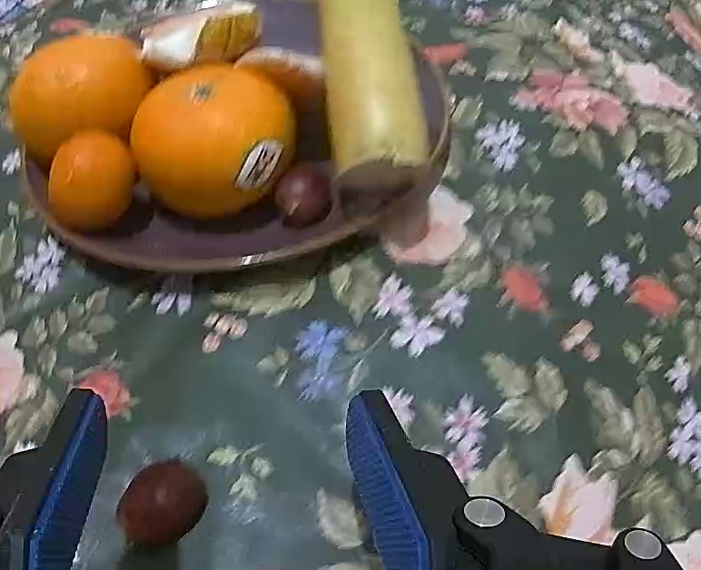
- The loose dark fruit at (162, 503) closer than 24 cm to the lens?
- yes
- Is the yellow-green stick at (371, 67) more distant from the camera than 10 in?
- no
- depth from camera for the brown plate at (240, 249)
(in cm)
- ~19.2 cm
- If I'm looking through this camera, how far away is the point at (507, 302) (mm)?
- ~191 mm
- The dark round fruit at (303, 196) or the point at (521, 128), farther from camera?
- the point at (521, 128)
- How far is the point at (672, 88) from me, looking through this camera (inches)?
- ~11.4 in
